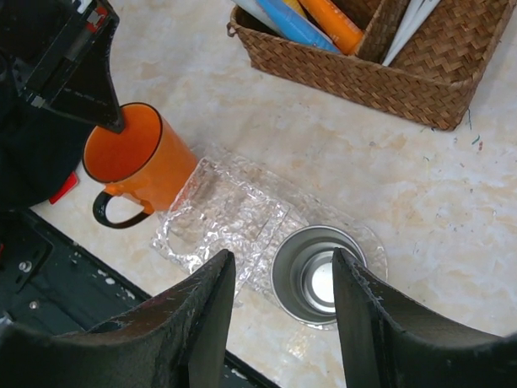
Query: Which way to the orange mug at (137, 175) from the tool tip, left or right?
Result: Left
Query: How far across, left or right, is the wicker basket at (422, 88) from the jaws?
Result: Right by 12.3 cm
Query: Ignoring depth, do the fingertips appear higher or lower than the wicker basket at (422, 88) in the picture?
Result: Lower
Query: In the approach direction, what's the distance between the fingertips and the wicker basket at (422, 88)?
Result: Approx. 21.4 cm
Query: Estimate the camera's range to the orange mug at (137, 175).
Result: Approx. 32.8 cm
